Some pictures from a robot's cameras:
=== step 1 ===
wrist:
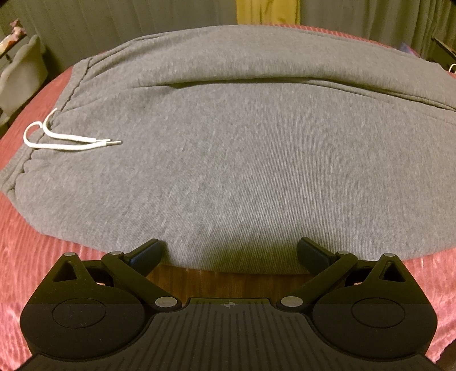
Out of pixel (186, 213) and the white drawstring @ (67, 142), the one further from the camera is the white drawstring @ (67, 142).
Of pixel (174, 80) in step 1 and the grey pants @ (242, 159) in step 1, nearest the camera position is the grey pants @ (242, 159) in step 1.
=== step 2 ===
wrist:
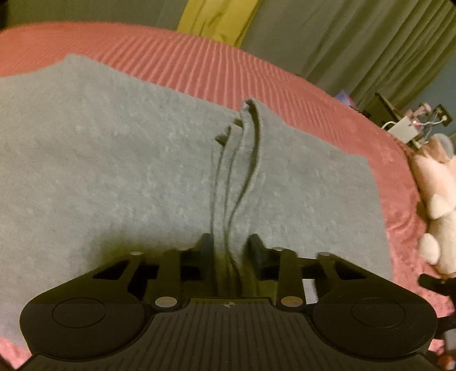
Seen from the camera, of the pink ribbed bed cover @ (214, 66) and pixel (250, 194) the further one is the pink ribbed bed cover @ (214, 66).
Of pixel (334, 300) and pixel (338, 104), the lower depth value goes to pixel (334, 300).
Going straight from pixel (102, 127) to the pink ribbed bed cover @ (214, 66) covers 22.5 centimeters.
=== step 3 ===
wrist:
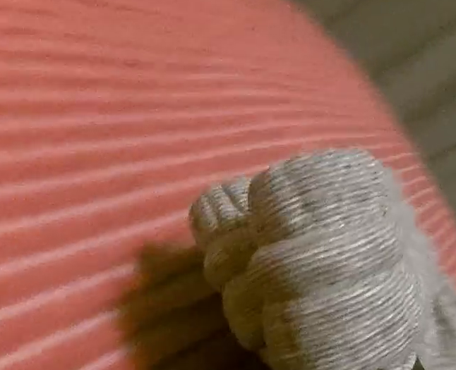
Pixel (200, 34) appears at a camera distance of 29.5 centimeters.
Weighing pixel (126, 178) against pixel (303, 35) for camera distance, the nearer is pixel (126, 178).
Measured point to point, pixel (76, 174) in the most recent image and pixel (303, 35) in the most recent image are 31.8 centimeters apart.
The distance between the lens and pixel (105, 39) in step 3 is 22.2 centimeters.
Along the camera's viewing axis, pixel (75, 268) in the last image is 14.5 centimeters out.
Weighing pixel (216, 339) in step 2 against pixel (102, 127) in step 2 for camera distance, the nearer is pixel (216, 339) in step 2.
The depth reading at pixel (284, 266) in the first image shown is 13.0 centimeters.
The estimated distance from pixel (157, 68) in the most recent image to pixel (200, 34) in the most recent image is 6.4 centimeters.
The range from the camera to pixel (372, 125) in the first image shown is 18.4 centimeters.
